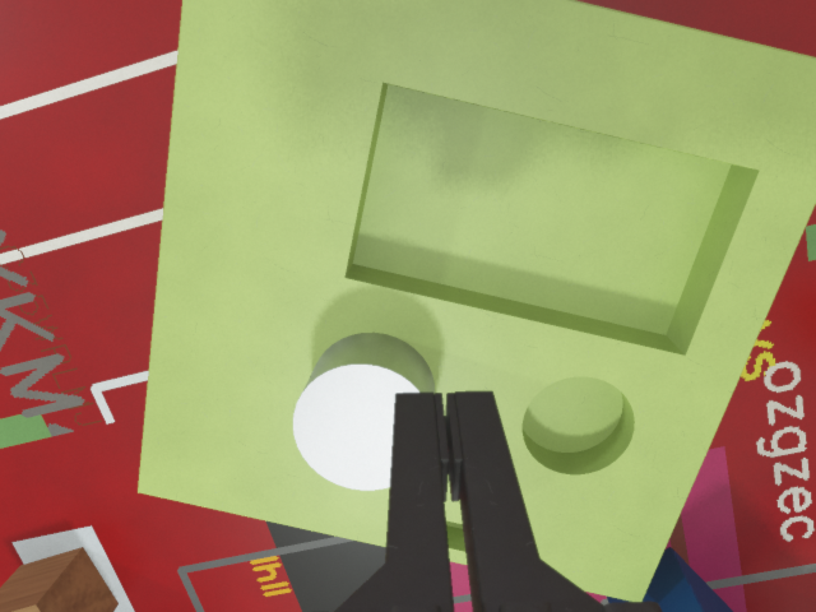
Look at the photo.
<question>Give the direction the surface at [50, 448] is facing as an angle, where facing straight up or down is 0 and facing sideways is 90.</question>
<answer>approx. 0 degrees</answer>
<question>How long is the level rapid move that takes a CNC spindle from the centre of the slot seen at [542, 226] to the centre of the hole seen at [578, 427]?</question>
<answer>approx. 60 mm</answer>
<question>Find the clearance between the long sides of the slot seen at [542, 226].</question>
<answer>approx. 51 mm</answer>
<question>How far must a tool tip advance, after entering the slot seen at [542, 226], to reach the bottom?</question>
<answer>approx. 16 mm</answer>
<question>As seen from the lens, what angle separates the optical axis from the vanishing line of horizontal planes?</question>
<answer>approx. 72 degrees</answer>
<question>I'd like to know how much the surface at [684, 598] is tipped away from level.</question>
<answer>approx. 90 degrees</answer>
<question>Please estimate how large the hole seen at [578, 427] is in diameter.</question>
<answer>approx. 32 mm</answer>
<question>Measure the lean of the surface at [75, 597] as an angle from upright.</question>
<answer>approx. 0 degrees</answer>
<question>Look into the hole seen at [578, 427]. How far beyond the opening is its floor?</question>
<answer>approx. 12 mm</answer>
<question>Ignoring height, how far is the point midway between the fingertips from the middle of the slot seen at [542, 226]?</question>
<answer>approx. 37 mm</answer>
